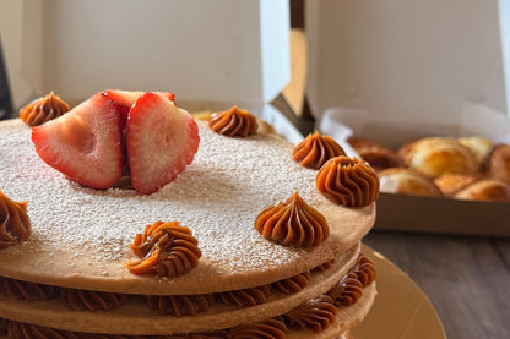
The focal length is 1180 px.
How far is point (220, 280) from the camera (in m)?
0.437
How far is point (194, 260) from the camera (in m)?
0.439
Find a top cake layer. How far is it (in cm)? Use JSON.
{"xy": [120, 216], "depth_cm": 48.5}
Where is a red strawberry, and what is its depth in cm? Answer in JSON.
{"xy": [158, 142], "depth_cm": 51.5}
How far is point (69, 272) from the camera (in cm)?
43.1
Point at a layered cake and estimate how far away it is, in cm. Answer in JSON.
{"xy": [128, 267], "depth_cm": 43.7}
